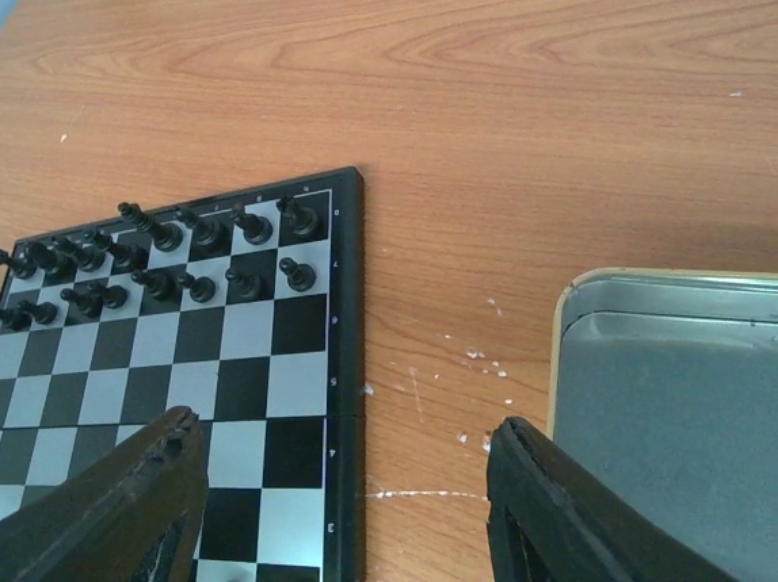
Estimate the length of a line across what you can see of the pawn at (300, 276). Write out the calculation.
Real span ≈ 1.8 cm
Edges: (291, 259), (307, 288)
Span in pixels = sqrt((307 - 291)^2 + (288 - 259)^2) = 33 px
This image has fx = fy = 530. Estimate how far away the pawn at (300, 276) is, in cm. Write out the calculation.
Distance = focal length * real span / span in pixels = 530 * 1.8 / 33 = 28.9 cm
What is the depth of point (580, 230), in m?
0.260
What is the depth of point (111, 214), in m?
0.397
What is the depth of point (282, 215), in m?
0.312
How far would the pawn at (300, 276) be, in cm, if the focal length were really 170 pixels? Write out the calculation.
Distance = focal length * real span / span in pixels = 170 * 1.8 / 33 = 9.3 cm
